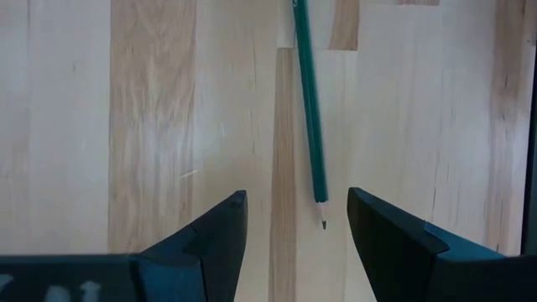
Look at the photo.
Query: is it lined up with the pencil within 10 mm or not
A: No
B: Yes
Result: A: No
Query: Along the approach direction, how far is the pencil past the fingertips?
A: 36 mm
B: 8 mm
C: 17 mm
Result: A: 36 mm
